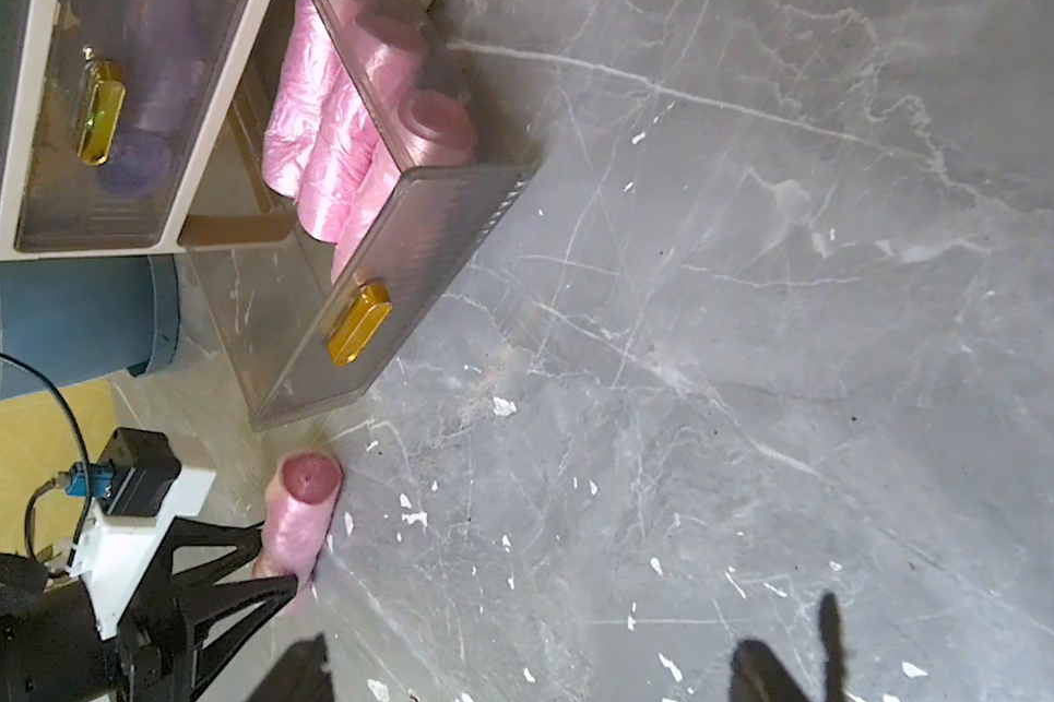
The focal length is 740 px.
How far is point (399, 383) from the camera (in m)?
0.400
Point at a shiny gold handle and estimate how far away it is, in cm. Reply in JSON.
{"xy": [106, 82], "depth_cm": 30.1}
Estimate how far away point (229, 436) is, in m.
0.568
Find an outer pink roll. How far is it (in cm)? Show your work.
Pixel: (309, 473)
Edges: (280, 575), (313, 452)
Apparent size = √((313 − 280)² + (575 − 452)²) = 127 px
True size ≈ 7.4 cm
Distance from the camera = focal length × true size / apparent size = 740 × 7.4 / 127 = 43.1 cm
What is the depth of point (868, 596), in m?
0.223
